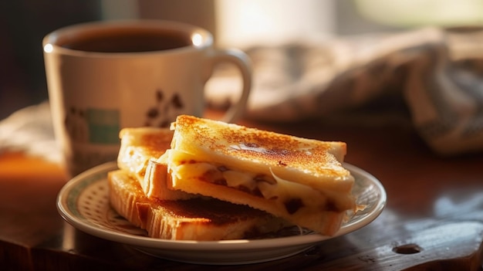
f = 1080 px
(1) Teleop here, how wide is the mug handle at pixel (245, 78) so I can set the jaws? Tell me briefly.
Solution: That'd be about 2.8 cm.
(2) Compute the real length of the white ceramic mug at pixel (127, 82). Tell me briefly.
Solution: 12.7 cm, roughly.
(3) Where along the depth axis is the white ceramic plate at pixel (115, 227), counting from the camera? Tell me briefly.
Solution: I'd say 57.3 cm.
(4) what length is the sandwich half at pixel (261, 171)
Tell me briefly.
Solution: Probably 9.5 cm.
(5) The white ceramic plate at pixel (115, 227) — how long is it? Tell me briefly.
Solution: It measures roughly 16.3 cm.
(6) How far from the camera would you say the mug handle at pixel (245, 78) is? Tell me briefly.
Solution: Approximately 73.3 cm.
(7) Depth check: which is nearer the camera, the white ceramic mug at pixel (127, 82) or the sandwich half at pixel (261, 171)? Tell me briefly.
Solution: The sandwich half, by the look of it.
